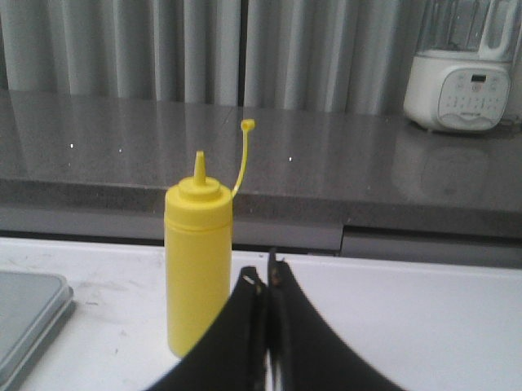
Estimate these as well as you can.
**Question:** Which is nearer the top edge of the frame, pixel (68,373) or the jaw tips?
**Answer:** the jaw tips

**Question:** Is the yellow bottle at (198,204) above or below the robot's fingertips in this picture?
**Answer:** above

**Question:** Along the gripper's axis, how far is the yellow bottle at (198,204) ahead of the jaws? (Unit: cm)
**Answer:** 22.0 cm

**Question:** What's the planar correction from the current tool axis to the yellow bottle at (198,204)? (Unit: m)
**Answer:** 0.056 m left, 0.065 m down

